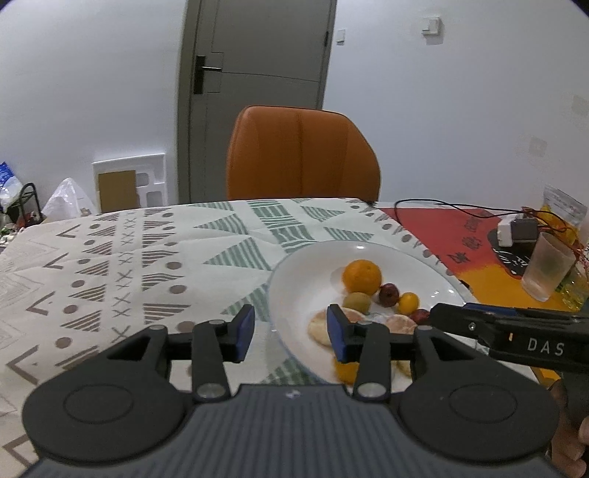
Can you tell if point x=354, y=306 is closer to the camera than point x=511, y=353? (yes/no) no
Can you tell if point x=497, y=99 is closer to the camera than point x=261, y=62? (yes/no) yes
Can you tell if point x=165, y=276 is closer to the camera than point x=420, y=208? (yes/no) yes
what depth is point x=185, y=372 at 7.7 inches
